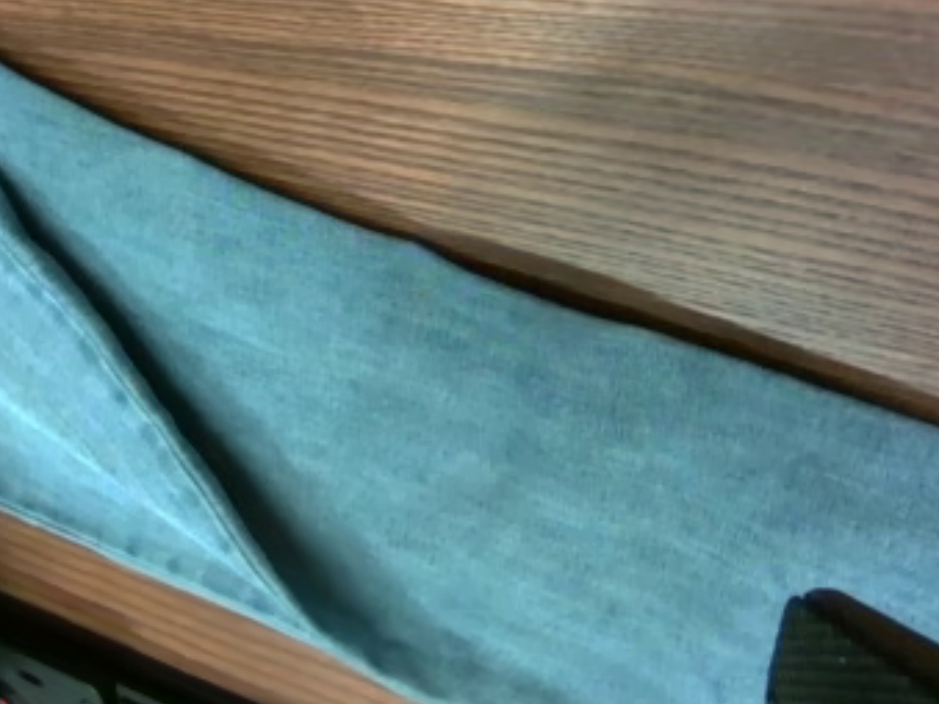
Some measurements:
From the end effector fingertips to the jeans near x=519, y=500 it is 8.1 in.
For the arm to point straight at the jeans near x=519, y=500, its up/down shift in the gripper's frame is 4.2 in down.
